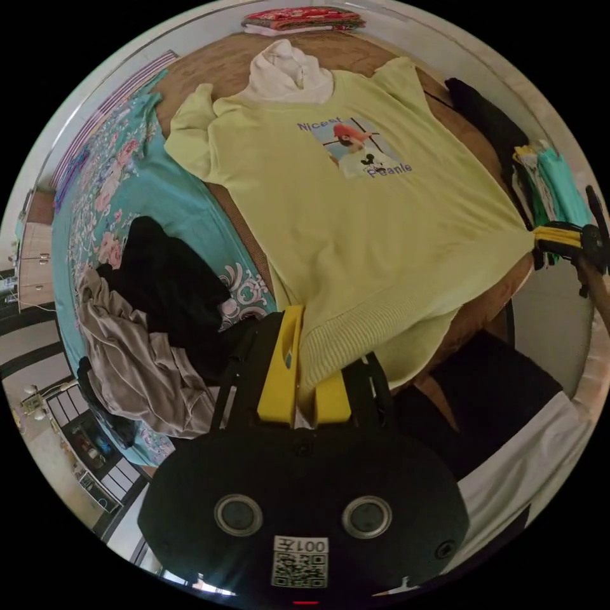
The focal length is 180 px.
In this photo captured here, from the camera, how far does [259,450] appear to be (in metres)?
0.044
